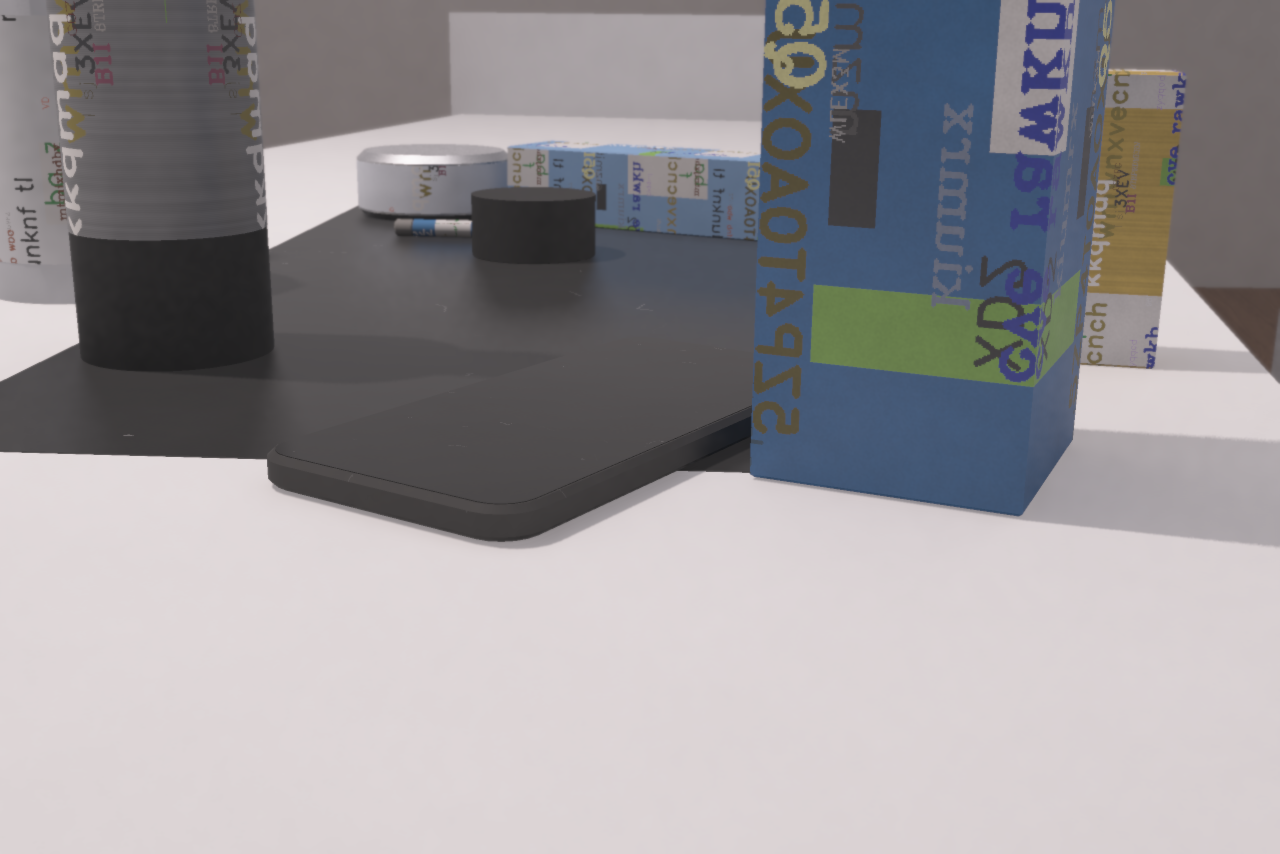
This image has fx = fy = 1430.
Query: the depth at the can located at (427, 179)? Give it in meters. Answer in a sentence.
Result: The depth is 0.76 meters.
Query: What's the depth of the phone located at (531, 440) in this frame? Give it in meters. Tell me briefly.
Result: Roughly 0.34 meters from the viewpoint.
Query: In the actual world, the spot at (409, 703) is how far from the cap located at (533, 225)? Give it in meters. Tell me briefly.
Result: About 0.43 meters, straight-line.
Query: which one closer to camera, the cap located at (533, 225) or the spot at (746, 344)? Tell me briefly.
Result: The spot at (746, 344), I think.
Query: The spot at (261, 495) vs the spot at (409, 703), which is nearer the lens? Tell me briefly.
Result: The spot at (409, 703), it seems.
